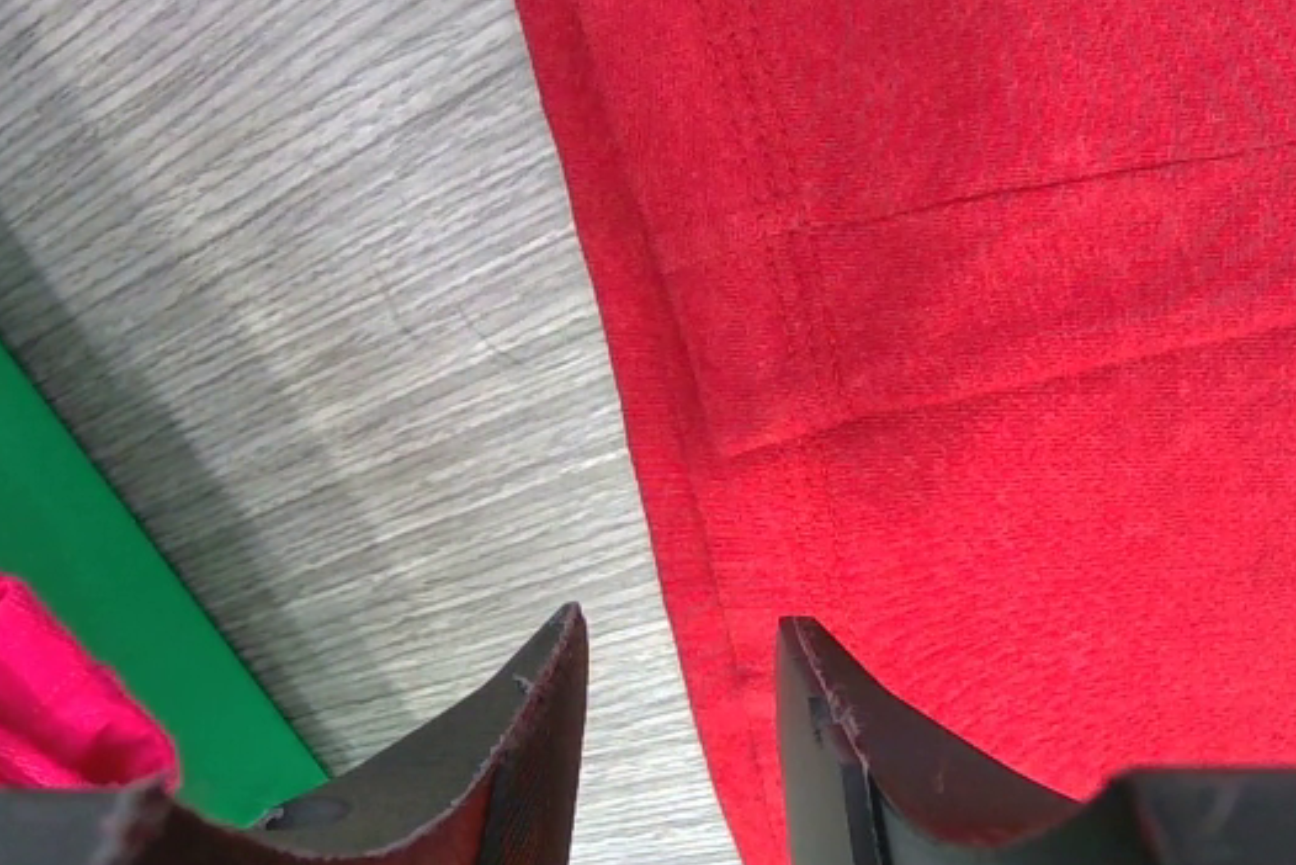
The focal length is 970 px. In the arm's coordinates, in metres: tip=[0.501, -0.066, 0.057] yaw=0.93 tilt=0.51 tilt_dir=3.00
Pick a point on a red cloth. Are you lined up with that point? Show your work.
Red cloth: pixel (1043, 250)
Where the gripper would land: (740, 523)
Error right in the picture ≈ 0.047 m
Error up in the picture ≈ 0.054 m
Picture right, in the arm's axes = (cos(yaw), sin(yaw)) = (cos(0.93), sin(0.93)) = (0.598, 0.802)
Picture up, in the arm's axes = (-sin(yaw), cos(yaw)) = (-0.802, 0.598)
Move = error right · picture right + error up · picture up = 0.047 · (0.598, 0.802) + 0.054 · (-0.802, 0.598) = (-0.015, 0.070) m
Target = tip + move = (0.501, -0.066) + (-0.015, 0.070) = (0.486, 0.004) m
Distance to move = √((-0.015)² + 0.070²) = 0.072 m
Lined up (within 0.02 m)? 0.072 ≥ 0.02, so no
